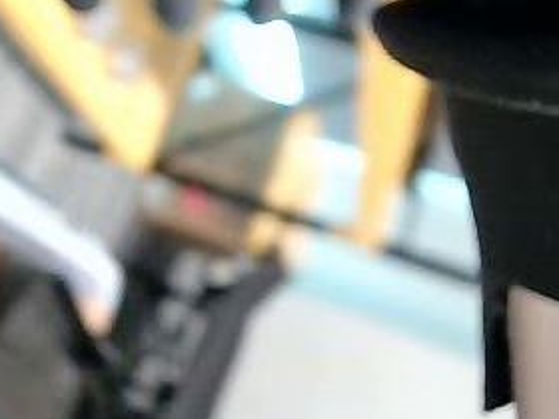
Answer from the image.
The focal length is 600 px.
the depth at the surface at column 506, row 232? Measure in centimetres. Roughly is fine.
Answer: Roughly 9 cm from the viewpoint.
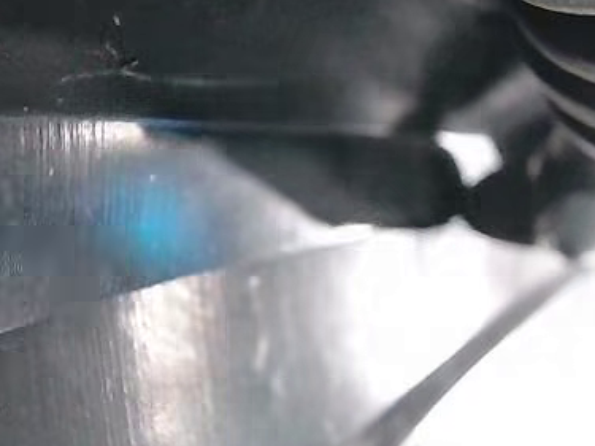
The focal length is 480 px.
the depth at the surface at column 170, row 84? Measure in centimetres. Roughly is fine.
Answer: Roughly 10 cm from the viewpoint.
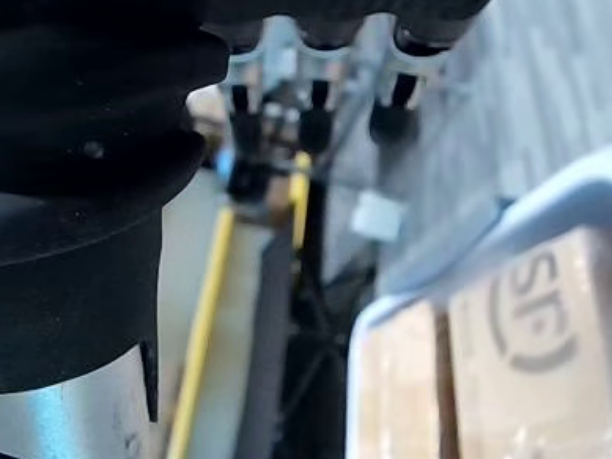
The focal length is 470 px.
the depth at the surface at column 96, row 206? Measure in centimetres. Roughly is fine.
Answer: Roughly 6 cm from the viewpoint.
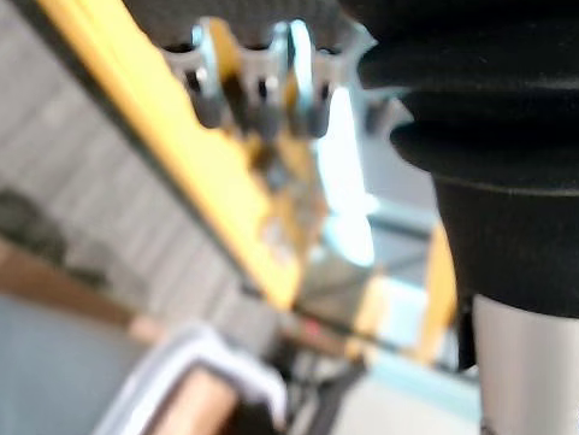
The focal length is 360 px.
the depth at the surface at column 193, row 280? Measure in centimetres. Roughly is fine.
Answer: Roughly 111 cm from the viewpoint.
